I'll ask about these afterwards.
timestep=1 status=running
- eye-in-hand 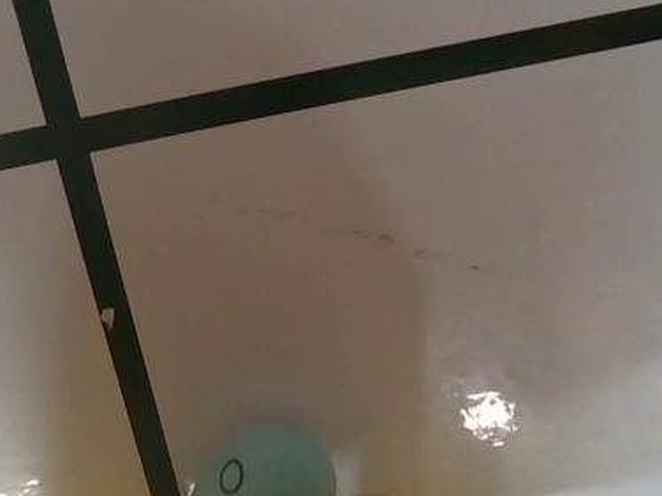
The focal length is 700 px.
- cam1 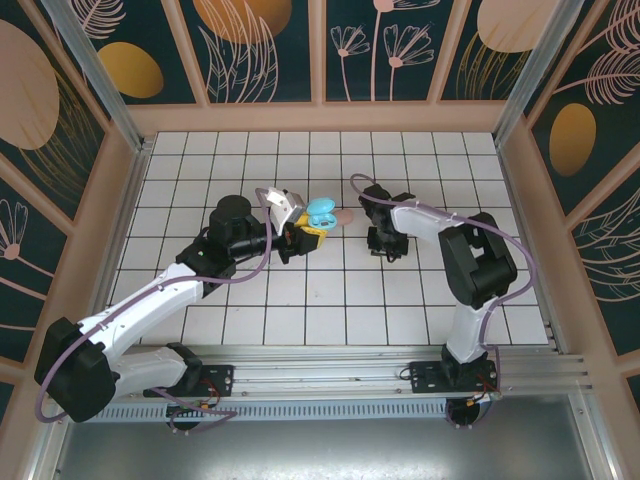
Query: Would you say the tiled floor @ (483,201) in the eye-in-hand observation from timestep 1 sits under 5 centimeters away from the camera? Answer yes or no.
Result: No.
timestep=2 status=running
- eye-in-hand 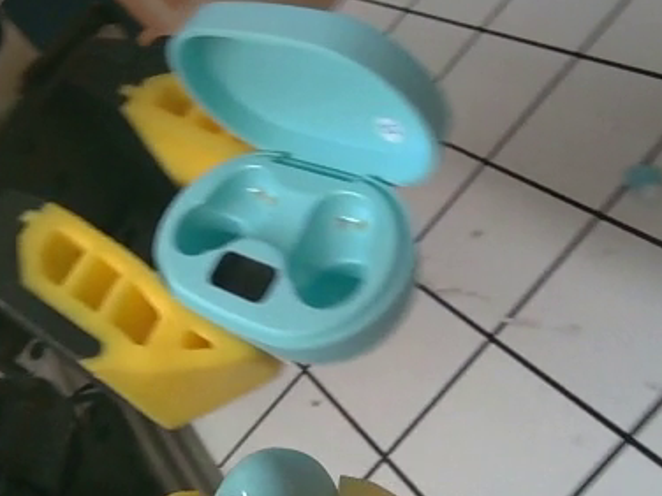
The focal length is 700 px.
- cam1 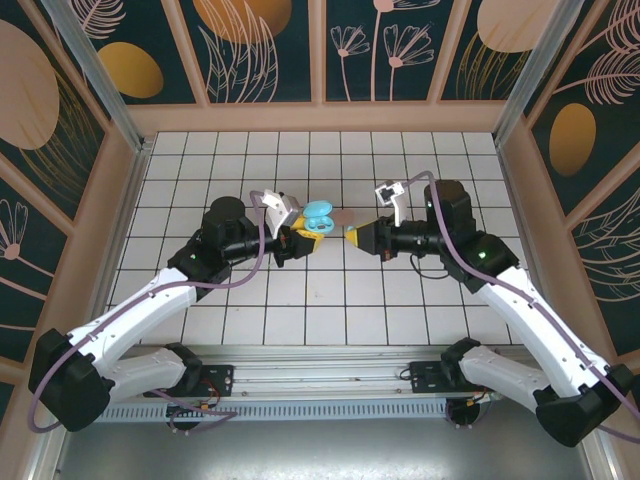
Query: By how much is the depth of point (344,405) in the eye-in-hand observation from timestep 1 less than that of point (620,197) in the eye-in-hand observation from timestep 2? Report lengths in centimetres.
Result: 35.2
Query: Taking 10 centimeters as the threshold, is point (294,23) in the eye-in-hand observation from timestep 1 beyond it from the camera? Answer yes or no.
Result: No.
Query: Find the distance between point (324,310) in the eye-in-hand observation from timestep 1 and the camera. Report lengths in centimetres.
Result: 8.9
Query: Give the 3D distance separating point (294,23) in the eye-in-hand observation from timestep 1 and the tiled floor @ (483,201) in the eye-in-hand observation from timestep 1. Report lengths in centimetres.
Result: 3.1
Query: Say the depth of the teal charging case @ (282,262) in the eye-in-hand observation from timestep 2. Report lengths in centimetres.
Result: 13.6
